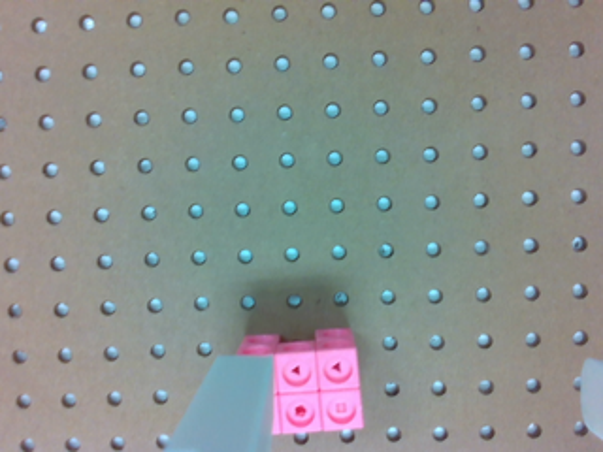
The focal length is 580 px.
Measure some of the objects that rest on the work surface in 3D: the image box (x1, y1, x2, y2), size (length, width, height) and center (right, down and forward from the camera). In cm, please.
1. pink plastic block: [315, 328, 360, 392]; [2.3, 1.9, 3.9]; [1.7, 6.5, 29.2] cm

